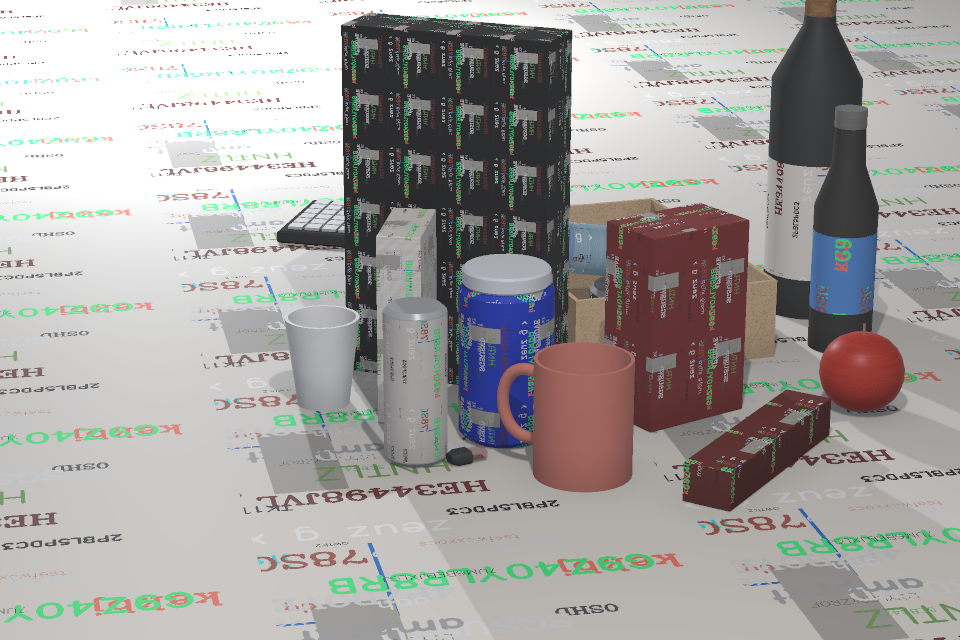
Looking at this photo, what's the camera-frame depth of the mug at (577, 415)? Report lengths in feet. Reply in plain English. The camera is separated from the mug at (577, 415) by 6.2 ft.
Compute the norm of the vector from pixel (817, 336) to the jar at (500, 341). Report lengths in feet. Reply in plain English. The real-world distance between pixel (817, 336) and the jar at (500, 341) is approximately 1.3 ft.
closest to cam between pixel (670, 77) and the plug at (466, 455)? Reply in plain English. Of pixel (670, 77) and the plug at (466, 455), the camera is closer to the plug at (466, 455).
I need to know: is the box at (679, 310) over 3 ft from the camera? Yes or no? yes
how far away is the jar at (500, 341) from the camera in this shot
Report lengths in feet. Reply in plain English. The jar at (500, 341) is at a depth of 6.5 ft.
